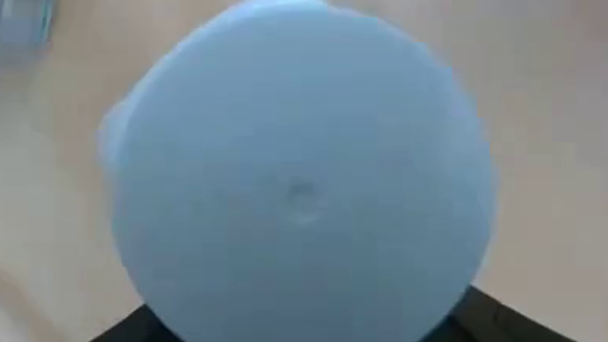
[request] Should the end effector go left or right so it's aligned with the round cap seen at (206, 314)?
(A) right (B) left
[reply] (B)
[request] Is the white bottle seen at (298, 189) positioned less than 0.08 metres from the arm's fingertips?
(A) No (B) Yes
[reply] (B)
